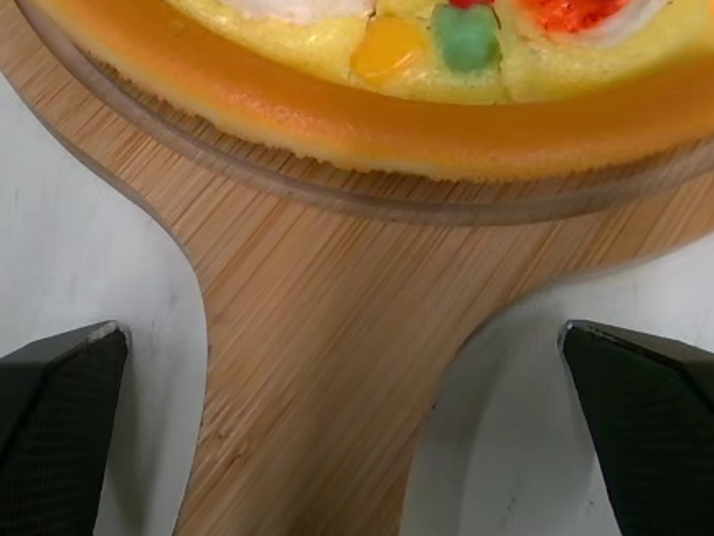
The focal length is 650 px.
Query: So how far away from us is the peel handle near (297, 525) in this picture, in centimeters? Tell me briefly.
Result: 8.8 centimeters or so.
Query: Camera distance of the point at (338, 375), in centimeters? Tell me briefly.
Result: Roughly 9.5 centimeters from the viewpoint.
Query: Is the point at (518, 233) in excess of 5.4 centimeters from the lens?
Result: Yes.
Query: How far does the camera sit from the point at (483, 243), in centimeters? Tell me briefly.
Result: Roughly 10.4 centimeters.
Query: What's the depth of the point at (577, 424) in this frame, in centimeters? Tell me briefly.
Result: Roughly 9.8 centimeters from the viewpoint.
Query: How far does the camera sit from the point at (549, 256), in centimeters? Answer in a sentence.
Result: It's about 10.6 centimeters away.
Query: please estimate depth for the point at (383, 513)
(in centimeters) Answer in a sentence.
Result: It's roughly 9.0 centimeters from the lens.
Query: Depth of the point at (477, 4) from the viewer, in centimeters? Tell me briefly.
Result: 9.8 centimeters.
